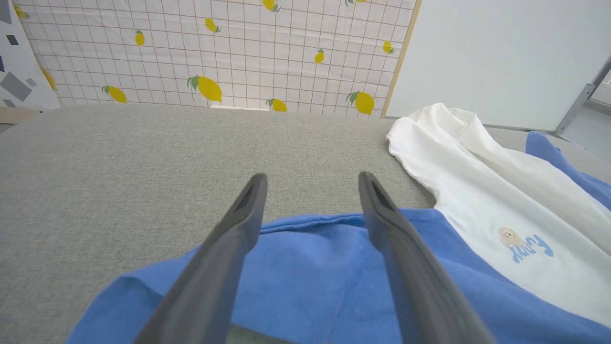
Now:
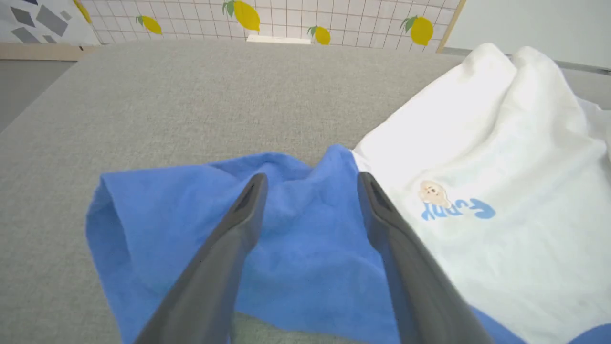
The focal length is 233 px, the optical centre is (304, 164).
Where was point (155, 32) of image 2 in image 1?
[120, 101]
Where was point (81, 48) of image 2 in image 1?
[41, 112]
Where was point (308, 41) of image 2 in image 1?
[267, 110]
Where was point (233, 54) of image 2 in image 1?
[175, 116]
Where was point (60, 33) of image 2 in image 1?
[22, 98]
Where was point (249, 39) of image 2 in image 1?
[211, 107]
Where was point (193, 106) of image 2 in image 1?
[120, 159]
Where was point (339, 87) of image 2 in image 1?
[267, 142]
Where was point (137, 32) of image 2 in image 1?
[102, 100]
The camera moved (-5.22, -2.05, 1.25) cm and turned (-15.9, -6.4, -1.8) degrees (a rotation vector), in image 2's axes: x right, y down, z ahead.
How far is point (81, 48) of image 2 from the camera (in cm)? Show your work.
In image 1: (41, 112)
Lens distortion: too large to triangulate
Estimated depth ≈ 83.5 cm
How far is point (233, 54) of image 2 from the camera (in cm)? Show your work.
In image 1: (175, 116)
Lens distortion: small
Corrected for the turn = (175, 116) rotated by (15.9, 6.4, 1.8) degrees = (199, 43)
Disparity in x = 199 - 233 = -34 px
Pixels from centre = 199 - 304 = -105 px
Depth = (focal length · move right - pixels from centre · move ahead) / disparity = (233 · (-5.22) - (-105) · 1.25) / (-34) = (-1216.26 - (-131.25)) / (-34) = -1085.01 / (-34) = 31.9 cm
